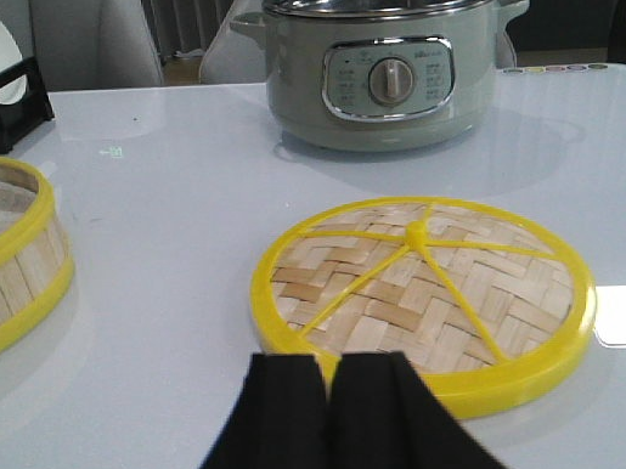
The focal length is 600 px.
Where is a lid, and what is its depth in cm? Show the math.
Position in the image: (462, 286)
Endpoints: (267, 252), (586, 344)
Size in the image = sqrt((586 - 267)^2 + (344 - 252)^2) = 332 px
Physical size ≈ 21.1 cm
Depth = focal length * physical size / size in the image = 600 * 21.1 / 332 = 38.1 cm
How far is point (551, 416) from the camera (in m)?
0.31
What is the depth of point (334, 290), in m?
0.36
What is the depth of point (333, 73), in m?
0.54
